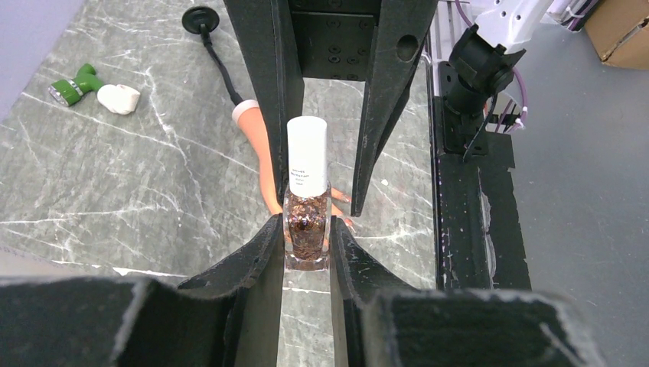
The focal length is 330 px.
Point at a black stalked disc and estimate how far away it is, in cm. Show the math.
Location: (199, 15)
Endpoints: (182, 20), (219, 20)
Size in pixels = 219 - 182 = 37 px
Real size: about 6.4 cm
Depth = focal length * real size / size in pixels = 330 * 6.4 / 37 = 57.1 cm
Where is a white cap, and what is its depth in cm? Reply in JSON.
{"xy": [304, 126], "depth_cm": 12.7}
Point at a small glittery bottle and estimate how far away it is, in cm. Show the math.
Location: (307, 198)
Endpoints: (285, 193), (330, 193)
Size in pixels = 330 - 285 = 45 px
Real size: about 1.9 cm
Depth = focal length * real size / size in pixels = 330 * 1.9 / 45 = 13.9 cm
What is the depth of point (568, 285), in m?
0.443
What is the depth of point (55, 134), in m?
0.528
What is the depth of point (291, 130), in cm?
12.9
